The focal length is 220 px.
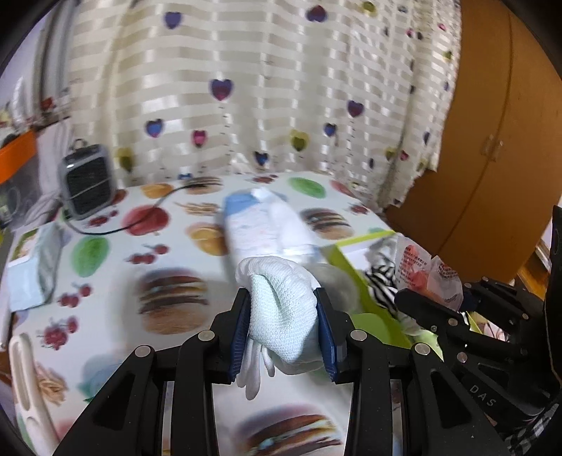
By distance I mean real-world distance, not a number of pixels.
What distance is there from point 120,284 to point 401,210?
1.200 metres

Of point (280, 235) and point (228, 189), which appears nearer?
point (280, 235)

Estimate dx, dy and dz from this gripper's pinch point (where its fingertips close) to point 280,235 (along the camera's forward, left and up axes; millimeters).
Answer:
(116, -1, 38)

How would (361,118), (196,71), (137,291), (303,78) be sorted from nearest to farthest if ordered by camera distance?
1. (137,291)
2. (196,71)
3. (303,78)
4. (361,118)

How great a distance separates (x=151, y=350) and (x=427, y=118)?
1049 mm

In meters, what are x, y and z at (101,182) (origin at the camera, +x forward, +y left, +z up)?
(0.300, 0.342, 0.107)

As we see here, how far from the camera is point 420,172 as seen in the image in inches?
32.65

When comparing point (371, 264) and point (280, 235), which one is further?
point (371, 264)

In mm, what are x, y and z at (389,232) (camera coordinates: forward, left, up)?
(372, -206, 12)

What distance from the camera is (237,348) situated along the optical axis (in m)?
0.076

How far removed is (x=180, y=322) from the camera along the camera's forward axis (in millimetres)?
214

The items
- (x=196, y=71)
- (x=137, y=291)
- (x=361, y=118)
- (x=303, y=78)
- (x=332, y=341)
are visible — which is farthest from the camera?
(x=361, y=118)

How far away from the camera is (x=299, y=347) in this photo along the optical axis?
8.9 centimetres

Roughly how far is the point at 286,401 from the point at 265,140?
59.6 centimetres

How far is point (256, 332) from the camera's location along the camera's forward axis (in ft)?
0.296

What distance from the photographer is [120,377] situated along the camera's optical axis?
4.5cm

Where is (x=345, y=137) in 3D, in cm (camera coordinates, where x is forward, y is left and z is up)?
(70.0, -23.5, 36.7)

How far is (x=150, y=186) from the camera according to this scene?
1.380 ft

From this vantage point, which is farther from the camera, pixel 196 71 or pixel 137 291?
pixel 196 71

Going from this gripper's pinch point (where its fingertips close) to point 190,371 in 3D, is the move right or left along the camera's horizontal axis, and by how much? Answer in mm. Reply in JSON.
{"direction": "left", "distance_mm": 28}

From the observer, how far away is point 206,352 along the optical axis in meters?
0.066

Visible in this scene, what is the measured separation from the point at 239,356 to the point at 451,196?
1.081 meters

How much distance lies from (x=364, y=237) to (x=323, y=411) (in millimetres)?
271

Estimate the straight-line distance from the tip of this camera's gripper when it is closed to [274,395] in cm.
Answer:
12.8

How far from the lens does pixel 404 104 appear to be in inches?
25.67

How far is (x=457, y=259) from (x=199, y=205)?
3.512ft

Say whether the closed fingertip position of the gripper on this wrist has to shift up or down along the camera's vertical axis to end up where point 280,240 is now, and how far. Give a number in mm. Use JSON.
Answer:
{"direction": "up", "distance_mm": 33}
